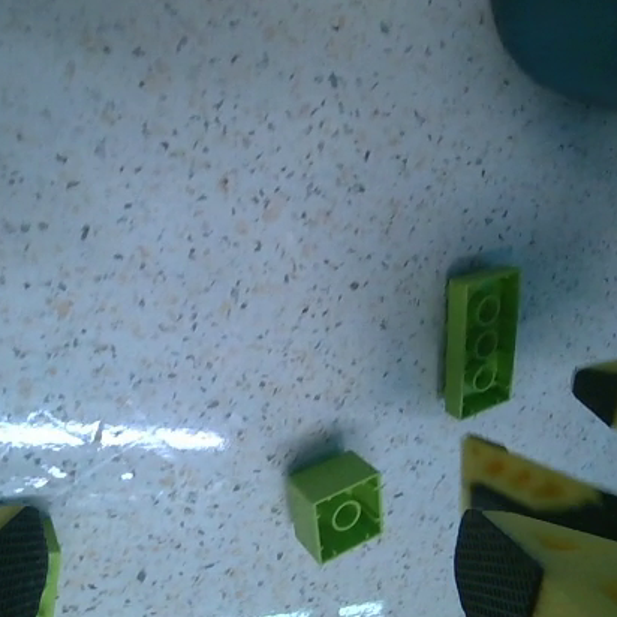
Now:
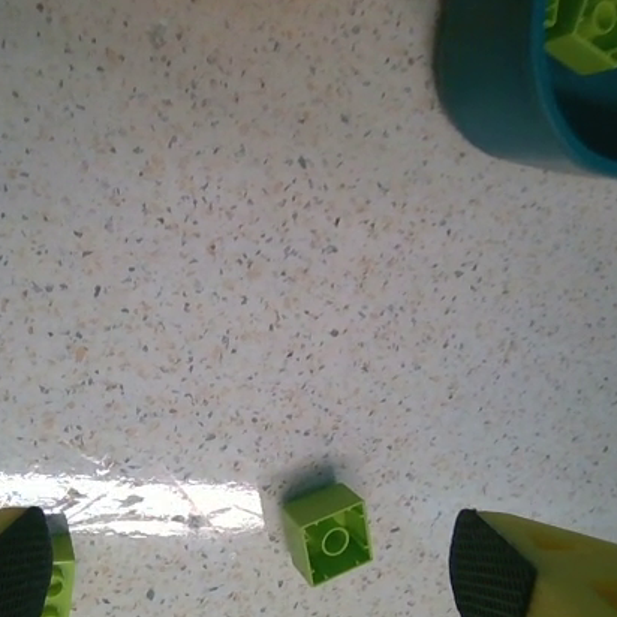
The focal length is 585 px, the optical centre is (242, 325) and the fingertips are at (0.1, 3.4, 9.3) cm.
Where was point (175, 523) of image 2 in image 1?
[171, 499]
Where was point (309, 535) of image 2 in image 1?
[320, 511]
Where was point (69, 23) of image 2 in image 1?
out of view
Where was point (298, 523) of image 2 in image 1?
[308, 498]
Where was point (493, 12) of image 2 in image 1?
out of view
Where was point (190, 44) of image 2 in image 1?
out of view
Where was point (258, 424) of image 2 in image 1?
[266, 388]
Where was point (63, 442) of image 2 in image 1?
[43, 414]
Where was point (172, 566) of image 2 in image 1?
[166, 545]
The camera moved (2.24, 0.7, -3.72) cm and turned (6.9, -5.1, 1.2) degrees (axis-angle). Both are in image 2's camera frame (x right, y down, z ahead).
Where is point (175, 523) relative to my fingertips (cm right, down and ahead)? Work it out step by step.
Same point in image 1: (171, 499)
Lens distortion: small
With the camera's turn undone = (171, 499) rotated by (-6.9, 5.1, -1.2) degrees = (226, 578)
Parallax in y = 578 − 523 = 55 px
Pixels from centre = 578 − 325 = 253 px
Depth = (focal length × move down − pixels from centre × move ahead) ÷ parallax = (585 × 0.7 − 253 × (-3.72)) ÷ 55 = (409.5 − (-941.16)) ÷ 55 = 1350.66 ÷ 55 = 24.6 cm
Right of the camera = (x − centre x) × depth ÷ focal length = (175 − 242) × 24.6 ÷ 585 = -2.8 cm
Down from the camera = (y − centre y) × depth ÷ focal length = (523 − 325) × 24.6 ÷ 585 = 8.3 cm
From the fingertips = (right, down, depth) − fingertips = (-2.8, 8.3, 24.6) − (0.1, 3.4, 9.3) = (-2.9, 4.9, 15.3) cm
Between the fingers? no
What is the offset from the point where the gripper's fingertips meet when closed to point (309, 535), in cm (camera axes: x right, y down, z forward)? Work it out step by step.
Same point in image 1: (320, 511)
Lens distortion: small
With the camera's turn undone = (320, 511) rotated by (-6.9, 5.1, -1.2) degrees = (384, 594)
Parallax in x = 384 − 309 = 75 px
Pixels from centre = 384 − 242 = 142 px
Depth = (focal length × move right − pixels from centre × move ahead) ÷ parallax = (585 × 2.24 − 142 × (-3.72)) ÷ 75 = (1310.4 − (-528.24)) ÷ 75 = 1838.64 ÷ 75 = 24.5 cm
Right of the camera = (x − centre x) × depth ÷ focal length = (309 − 242) × 24.5 ÷ 585 = 2.8 cm
Down from the camera = (y − centre y) × depth ÷ focal length = (535 − 325) × 24.5 ÷ 585 = 8.8 cm
From the fingertips = (right, down, depth) − fingertips = (2.8, 8.8, 24.5) − (0.1, 3.4, 9.3) = (2.7, 5.4, 15.2) cm
Between the fingers? no
